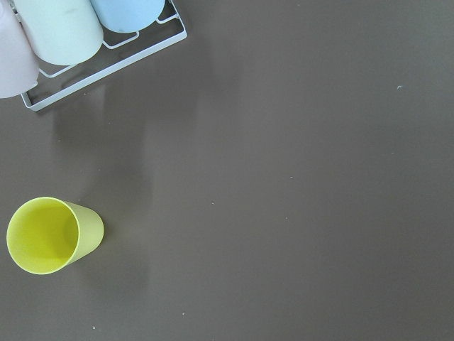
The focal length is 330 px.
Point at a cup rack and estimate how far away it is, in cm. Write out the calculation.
Location: (57, 82)
Endpoints: (21, 94), (179, 16)
Size in pixels = sqrt((179 - 21)**2 + (94 - 16)**2) = 176 px
Physical size ~ 23.3 cm
Distance from the camera = focal length * physical size / size in pixels = 330 * 23.3 / 176 = 43.7 cm
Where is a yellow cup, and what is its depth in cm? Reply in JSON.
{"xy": [52, 231], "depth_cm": 39.2}
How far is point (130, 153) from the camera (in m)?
0.42
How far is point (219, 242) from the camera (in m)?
0.40
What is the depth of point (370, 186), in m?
0.40
